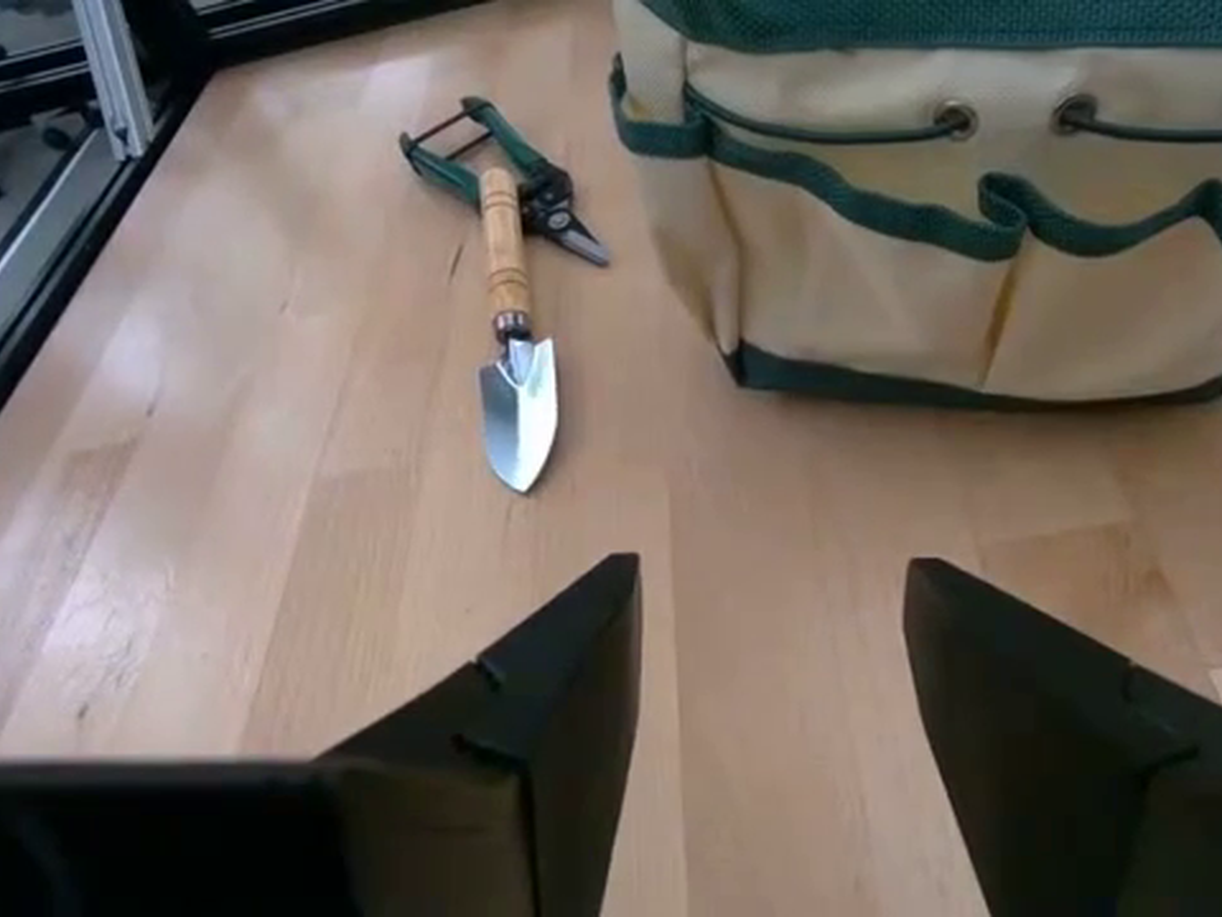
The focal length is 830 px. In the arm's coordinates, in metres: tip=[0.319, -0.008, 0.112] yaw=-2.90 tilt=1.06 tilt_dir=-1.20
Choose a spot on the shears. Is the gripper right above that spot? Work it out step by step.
Shears: pixel (520, 161)
Where the gripper would land: (858, 844)
Error right in the picture ~ -0.132 m
Error up in the picture ~ 0.324 m
Picture right, in the arm's axes = (cos(yaw), sin(yaw)) = (cos(-2.90), sin(-2.90)) = (-0.971, -0.239)
Picture up, in the arm's axes = (-sin(yaw), cos(yaw)) = (0.239, -0.971)
Move = error right * picture right + error up * picture up = -0.132 * (-0.971, -0.239) + 0.324 * (0.239, -0.971) = (0.206, -0.283) m
New position = tip + move = (0.319, -0.008) + (0.206, -0.283) = (0.525, -0.291) m
Length of the move = sqrt(0.206**2 + (-0.283)**2) = 0.350 m
Lined up (within 0.02 m)? 0.350 >= 0.02, so no
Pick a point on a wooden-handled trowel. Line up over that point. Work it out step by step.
Wooden-handled trowel: pixel (510, 322)
Where the gripper would land: (858, 844)
Error right in the picture ~ -0.116 m
Error up in the picture ~ 0.198 m
Picture right, in the arm's axes = (cos(yaw), sin(yaw)) = (cos(-2.90), sin(-2.90)) = (-0.971, -0.239)
Picture up, in the arm's axes = (-sin(yaw), cos(yaw)) = (0.239, -0.971)
Move = error right * picture right + error up * picture up = -0.116 * (-0.971, -0.239) + 0.198 * (0.239, -0.971) = (0.160, -0.165) m
New position = tip + move = (0.319, -0.008) + (0.160, -0.165) = (0.479, -0.173) m
Length of the move = sqrt(0.160**2 + (-0.165)**2) = 0.230 m
Lined up already (within 0.02 m)? 0.230 >= 0.02, so no
